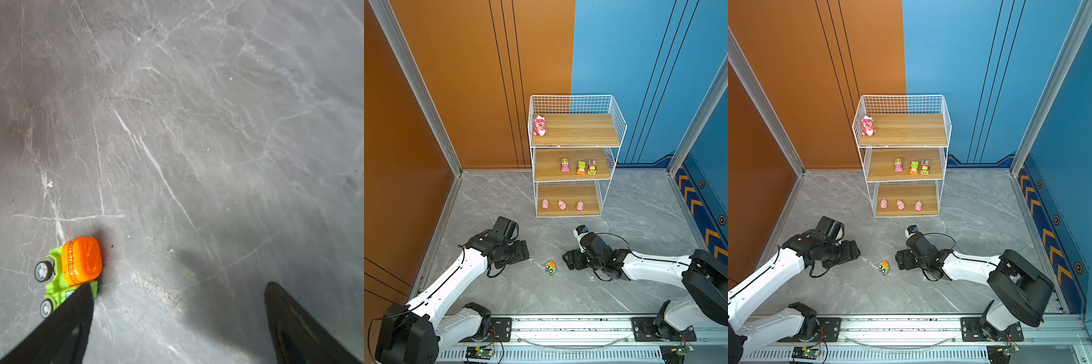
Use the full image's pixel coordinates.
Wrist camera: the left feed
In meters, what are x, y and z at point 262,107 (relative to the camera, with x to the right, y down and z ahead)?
(0.054, -0.047, 0.137)

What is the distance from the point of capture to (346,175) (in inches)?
4.52

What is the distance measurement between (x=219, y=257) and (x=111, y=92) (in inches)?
6.34

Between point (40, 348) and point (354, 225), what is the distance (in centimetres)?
14.4

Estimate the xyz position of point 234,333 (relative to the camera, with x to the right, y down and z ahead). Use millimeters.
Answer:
(30, 82, 121)

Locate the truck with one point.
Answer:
[74, 268]

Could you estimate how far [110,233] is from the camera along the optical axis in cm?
16.2

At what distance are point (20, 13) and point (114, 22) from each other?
0.594ft

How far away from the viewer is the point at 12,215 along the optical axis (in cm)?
20.6

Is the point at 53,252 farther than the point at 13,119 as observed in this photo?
No

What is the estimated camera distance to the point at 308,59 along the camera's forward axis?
5.18 inches

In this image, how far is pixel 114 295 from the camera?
0.152 meters

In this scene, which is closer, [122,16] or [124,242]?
[124,242]

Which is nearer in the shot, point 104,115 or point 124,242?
point 124,242

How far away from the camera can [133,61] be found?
0.603ft

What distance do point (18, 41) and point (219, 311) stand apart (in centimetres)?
36.9

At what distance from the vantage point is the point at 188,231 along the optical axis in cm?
14.1

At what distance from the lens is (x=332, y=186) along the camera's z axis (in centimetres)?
11.6
